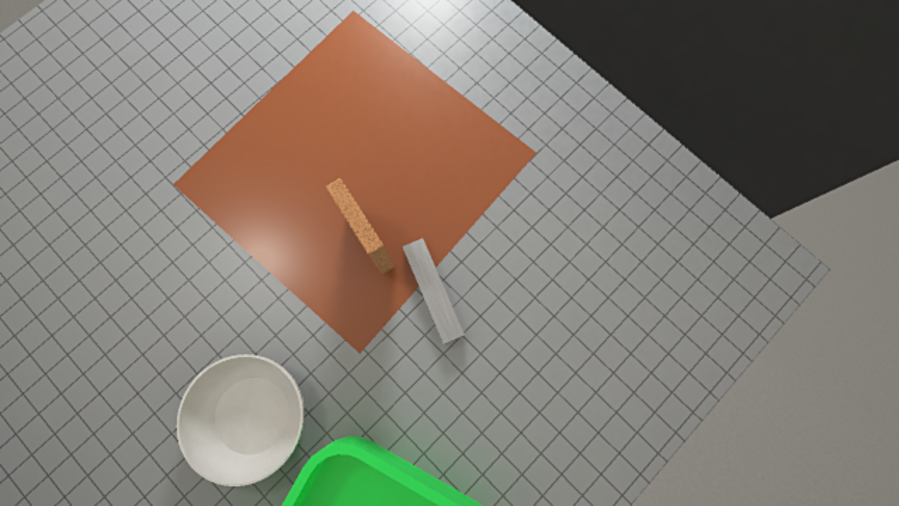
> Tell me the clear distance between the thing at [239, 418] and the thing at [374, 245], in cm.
11.8 cm
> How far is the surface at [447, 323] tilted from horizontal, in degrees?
0°
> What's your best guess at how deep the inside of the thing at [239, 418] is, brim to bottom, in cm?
2.6 cm
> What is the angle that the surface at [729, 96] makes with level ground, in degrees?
90°
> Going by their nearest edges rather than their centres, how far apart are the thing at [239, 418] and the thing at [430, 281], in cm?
13.0 cm
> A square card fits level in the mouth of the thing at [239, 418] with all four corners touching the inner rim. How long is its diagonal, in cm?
10.2 cm
